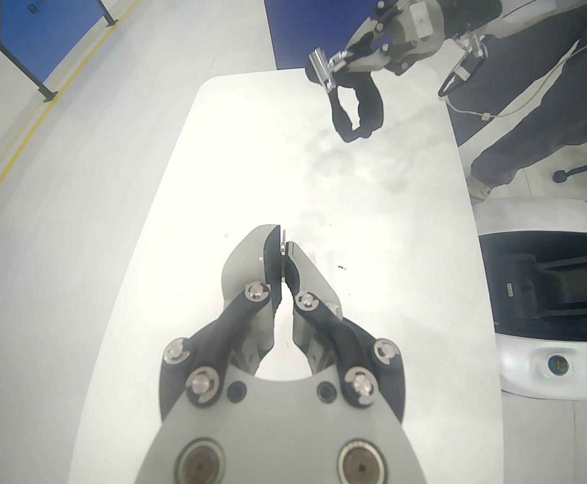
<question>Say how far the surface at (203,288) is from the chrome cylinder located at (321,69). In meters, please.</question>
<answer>0.366 m</answer>
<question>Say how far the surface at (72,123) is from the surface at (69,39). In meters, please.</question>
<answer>1.418 m</answer>
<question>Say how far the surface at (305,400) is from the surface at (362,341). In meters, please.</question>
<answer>0.033 m</answer>
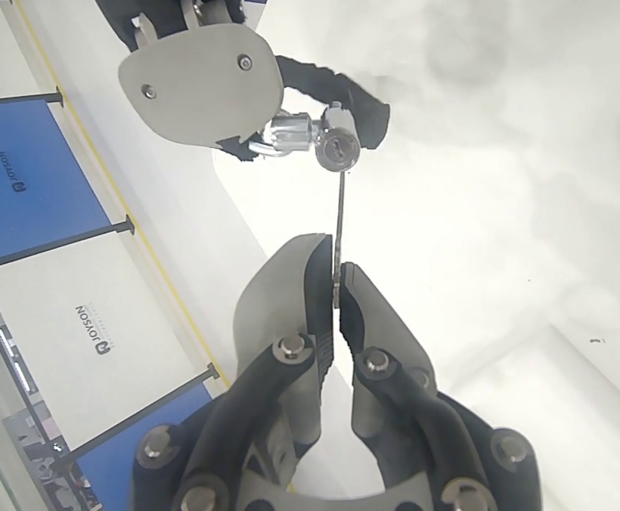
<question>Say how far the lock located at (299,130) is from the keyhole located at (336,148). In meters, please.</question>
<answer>0.021 m</answer>
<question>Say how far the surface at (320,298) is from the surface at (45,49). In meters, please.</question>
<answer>4.599 m</answer>
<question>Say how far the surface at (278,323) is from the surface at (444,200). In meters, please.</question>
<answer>0.329 m</answer>
